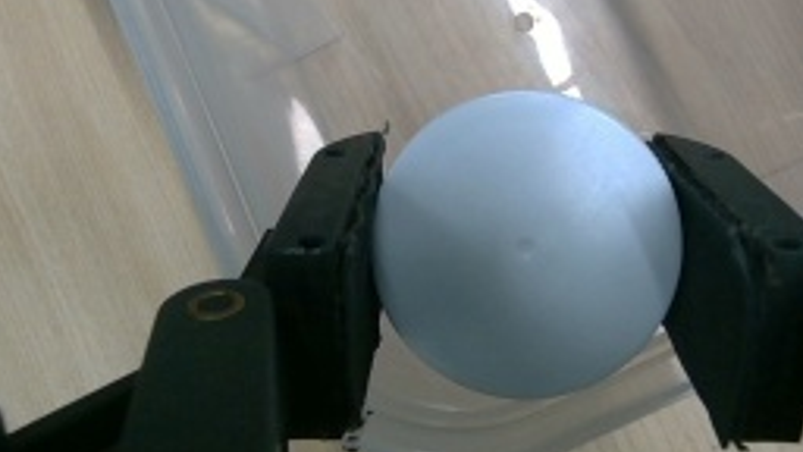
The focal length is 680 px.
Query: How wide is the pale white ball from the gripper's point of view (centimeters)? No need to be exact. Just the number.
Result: 4
